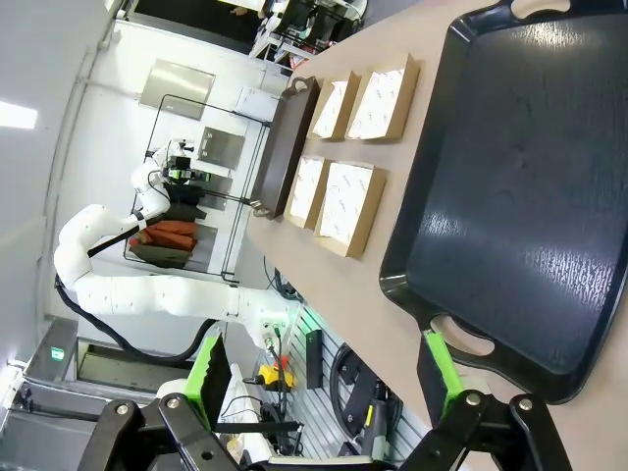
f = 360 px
From this vantage point, how far off is the spot at pixel 293,410?
A: 0.425 meters
B: 0.288 meters
C: 0.627 meters
D: 0.926 meters
Answer:
D
Please report the distance between the lens and the spot at pixel 345,255.
A: 0.075 meters
B: 0.278 meters
C: 0.536 meters
D: 0.144 meters
Answer:
C
How far does the camera sit from the spot at pixel 499,253?
A: 0.315 meters
B: 0.639 meters
Answer:
A
What's the length of the vector from the spot at pixel 354,140 to the spot at pixel 293,410?
A: 0.730 meters
B: 1.106 meters
Answer:
A
Does the spot at pixel 47,360 or the spot at pixel 354,140 sit farther from the camera?
A: the spot at pixel 47,360
B: the spot at pixel 354,140
Answer:
A
Is the spot at pixel 82,183 nearer the camera than the spot at pixel 552,411, or is it the reverse?
A: the spot at pixel 552,411
B: the spot at pixel 82,183
Answer:
A
What is the direct line distance between the spot at pixel 499,253 and the spot at pixel 345,255?
A: 0.154 meters
B: 0.258 meters
Answer:
B
